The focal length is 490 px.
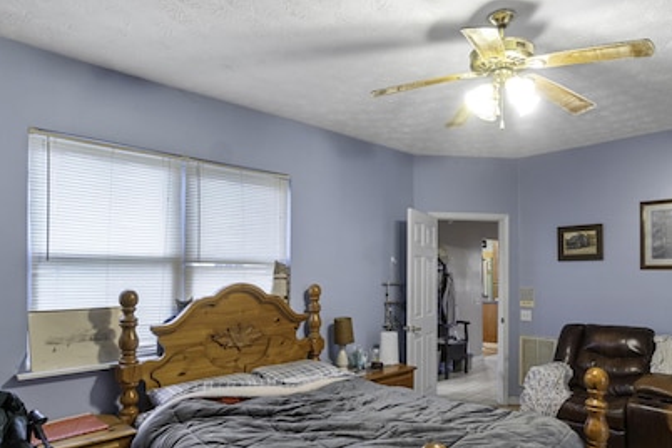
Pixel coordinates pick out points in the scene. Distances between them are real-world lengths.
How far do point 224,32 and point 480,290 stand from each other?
7035mm

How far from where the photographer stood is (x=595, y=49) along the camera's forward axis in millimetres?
2026

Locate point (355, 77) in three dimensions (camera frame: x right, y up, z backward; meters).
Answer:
(0.13, 0.92, -3.20)

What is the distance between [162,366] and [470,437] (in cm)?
185

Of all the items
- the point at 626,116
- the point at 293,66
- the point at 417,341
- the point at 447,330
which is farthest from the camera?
the point at 447,330

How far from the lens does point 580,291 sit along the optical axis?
4864mm

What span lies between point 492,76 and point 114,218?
2.33 metres

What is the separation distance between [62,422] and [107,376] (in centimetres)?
34

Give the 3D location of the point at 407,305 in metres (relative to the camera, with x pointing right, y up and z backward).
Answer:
(0.70, -0.80, -4.73)

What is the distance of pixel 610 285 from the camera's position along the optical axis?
4.66 m

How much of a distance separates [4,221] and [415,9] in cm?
238

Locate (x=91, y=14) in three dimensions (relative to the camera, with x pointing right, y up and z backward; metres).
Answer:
(-1.17, 1.00, -2.51)

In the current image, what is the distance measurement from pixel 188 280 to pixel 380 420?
5.37 feet

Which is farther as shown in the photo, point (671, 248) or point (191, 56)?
point (671, 248)

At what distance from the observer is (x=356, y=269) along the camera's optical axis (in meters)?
4.49

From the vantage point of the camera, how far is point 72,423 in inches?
106

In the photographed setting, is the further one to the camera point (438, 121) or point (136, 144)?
point (438, 121)

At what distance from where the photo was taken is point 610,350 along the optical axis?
4.15 metres

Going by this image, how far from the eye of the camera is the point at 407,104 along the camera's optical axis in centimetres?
368

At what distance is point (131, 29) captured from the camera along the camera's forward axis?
2.65 metres

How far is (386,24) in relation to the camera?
98.9 inches

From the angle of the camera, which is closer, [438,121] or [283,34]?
[283,34]

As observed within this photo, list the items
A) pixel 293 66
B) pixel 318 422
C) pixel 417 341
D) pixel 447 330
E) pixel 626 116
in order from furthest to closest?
pixel 447 330 > pixel 417 341 > pixel 626 116 > pixel 293 66 > pixel 318 422
